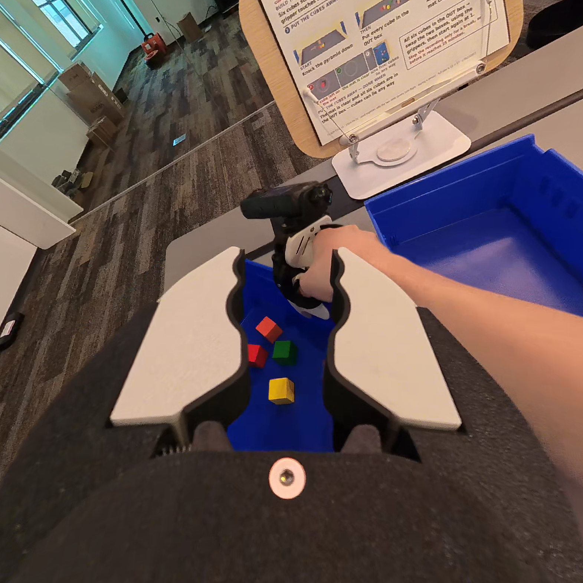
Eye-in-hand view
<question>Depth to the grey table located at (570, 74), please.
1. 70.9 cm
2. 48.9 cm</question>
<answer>2</answer>
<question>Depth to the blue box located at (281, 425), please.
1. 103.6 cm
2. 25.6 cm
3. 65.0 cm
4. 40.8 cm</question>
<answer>4</answer>
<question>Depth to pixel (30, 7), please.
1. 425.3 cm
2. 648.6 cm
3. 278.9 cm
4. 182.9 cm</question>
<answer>1</answer>
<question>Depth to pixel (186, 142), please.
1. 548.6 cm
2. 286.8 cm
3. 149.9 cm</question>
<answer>2</answer>
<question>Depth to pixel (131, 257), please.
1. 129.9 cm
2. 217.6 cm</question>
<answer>2</answer>
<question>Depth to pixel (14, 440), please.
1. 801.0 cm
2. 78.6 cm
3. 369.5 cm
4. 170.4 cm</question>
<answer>4</answer>
